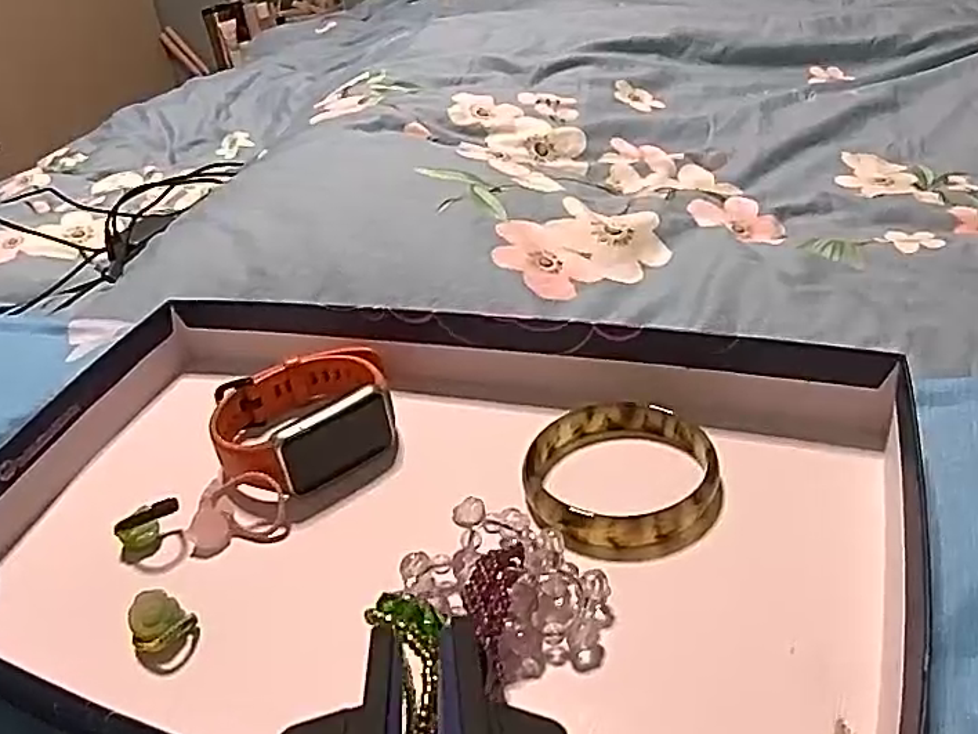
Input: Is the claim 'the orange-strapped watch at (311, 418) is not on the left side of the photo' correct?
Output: no
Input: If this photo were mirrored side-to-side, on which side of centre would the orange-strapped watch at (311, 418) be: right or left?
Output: right
